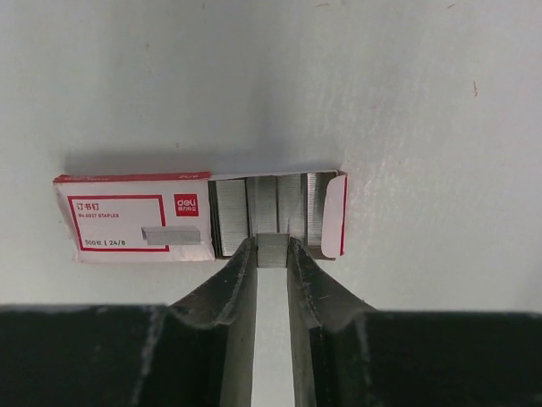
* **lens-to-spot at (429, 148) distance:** 14.7 cm.
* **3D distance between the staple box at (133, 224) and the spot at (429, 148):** 13.2 cm.
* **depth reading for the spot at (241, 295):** 8.6 cm.
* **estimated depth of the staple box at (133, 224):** 15.4 cm.
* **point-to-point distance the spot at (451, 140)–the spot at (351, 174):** 4.4 cm.
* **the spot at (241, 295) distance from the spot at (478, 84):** 12.6 cm.
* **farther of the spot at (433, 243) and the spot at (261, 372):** The spot at (261, 372).
